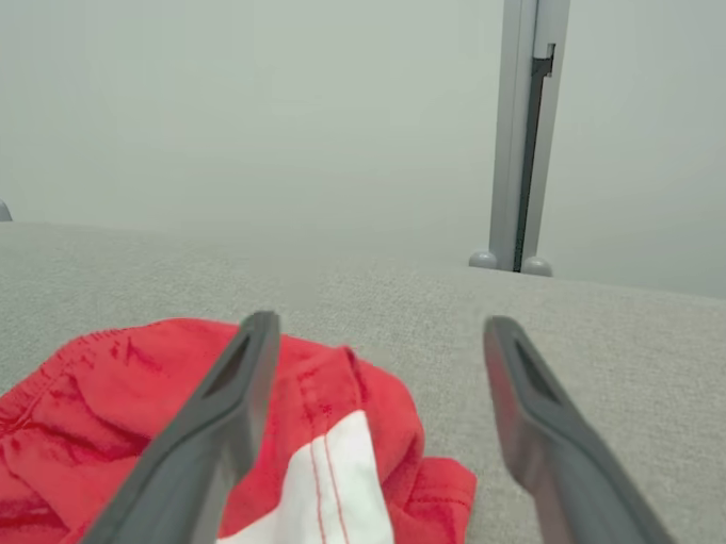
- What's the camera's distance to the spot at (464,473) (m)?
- About 0.209 metres
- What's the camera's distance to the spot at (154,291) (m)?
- About 0.395 metres
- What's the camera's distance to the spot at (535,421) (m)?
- About 0.077 metres
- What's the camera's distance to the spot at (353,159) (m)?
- About 0.716 metres
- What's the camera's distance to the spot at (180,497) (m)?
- About 0.066 metres
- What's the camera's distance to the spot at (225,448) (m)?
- About 0.077 metres
